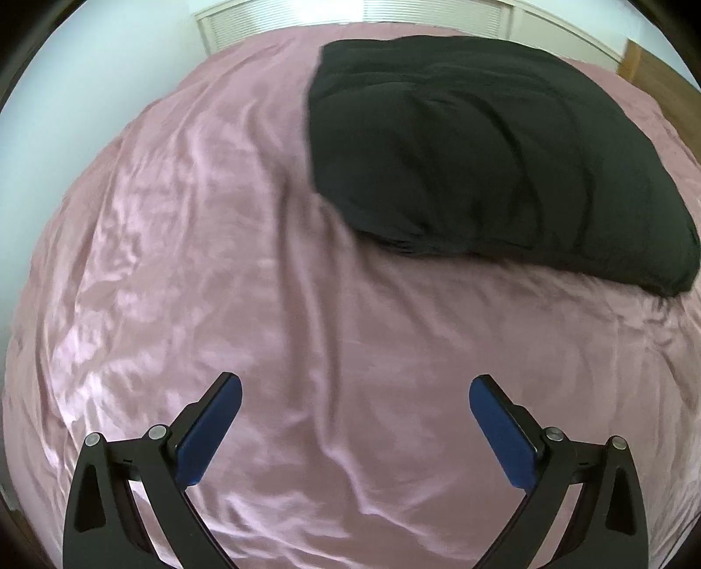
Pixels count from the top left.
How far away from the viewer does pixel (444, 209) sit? About 6.2 inches.
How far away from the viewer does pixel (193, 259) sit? About 8.4 inches.
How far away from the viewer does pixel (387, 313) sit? About 7.5 inches.
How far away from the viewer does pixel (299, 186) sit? About 10.1 inches.
